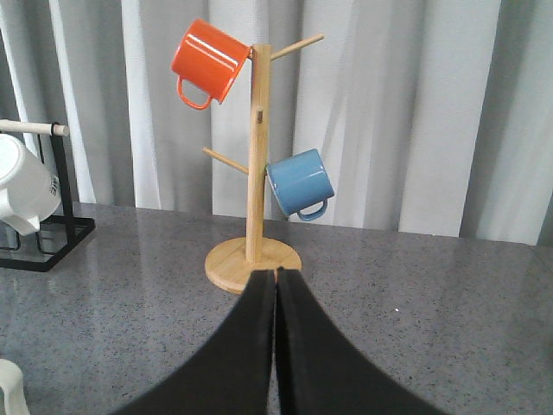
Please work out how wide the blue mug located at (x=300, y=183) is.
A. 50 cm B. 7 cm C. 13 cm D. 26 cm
B
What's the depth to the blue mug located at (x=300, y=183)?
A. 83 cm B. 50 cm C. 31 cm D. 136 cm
B
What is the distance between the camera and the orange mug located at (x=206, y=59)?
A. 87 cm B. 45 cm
B
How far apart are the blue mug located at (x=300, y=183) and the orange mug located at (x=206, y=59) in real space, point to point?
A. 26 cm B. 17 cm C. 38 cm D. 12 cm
B
